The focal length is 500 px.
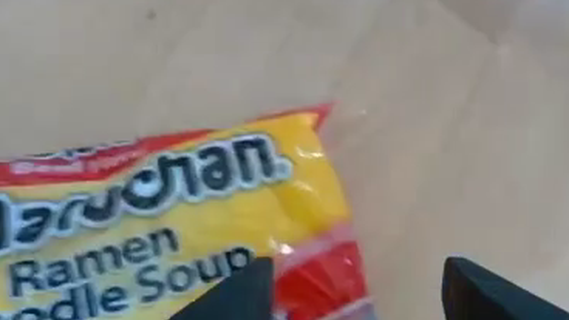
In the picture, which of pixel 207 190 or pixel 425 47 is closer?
pixel 207 190

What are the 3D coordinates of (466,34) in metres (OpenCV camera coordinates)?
(0.068, -0.047, 0.187)

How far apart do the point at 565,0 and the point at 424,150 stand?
0.096 metres

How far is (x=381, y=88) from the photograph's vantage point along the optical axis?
0.174 m

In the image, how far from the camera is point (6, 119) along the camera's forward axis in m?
0.144

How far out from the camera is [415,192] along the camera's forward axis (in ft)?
0.554

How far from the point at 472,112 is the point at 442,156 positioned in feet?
0.072

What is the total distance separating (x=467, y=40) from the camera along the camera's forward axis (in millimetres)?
187

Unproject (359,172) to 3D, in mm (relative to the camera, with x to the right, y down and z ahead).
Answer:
(25, 4, 166)

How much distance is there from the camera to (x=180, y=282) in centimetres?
13.3

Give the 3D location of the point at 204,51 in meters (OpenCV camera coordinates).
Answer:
(-0.025, -0.034, 0.162)

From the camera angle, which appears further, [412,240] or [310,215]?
[412,240]

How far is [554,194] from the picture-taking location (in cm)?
18.3

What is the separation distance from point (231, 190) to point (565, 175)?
0.131 meters

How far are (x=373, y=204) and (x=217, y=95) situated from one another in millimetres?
62

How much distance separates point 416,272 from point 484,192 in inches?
1.57

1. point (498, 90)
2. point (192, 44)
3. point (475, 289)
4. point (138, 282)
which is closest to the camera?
point (475, 289)

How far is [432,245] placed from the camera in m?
0.166

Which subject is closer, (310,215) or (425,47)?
(310,215)

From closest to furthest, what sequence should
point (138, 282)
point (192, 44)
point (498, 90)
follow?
1. point (138, 282)
2. point (192, 44)
3. point (498, 90)

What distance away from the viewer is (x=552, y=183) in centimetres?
18.3

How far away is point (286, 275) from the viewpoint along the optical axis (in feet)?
0.443

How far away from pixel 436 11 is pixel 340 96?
53mm
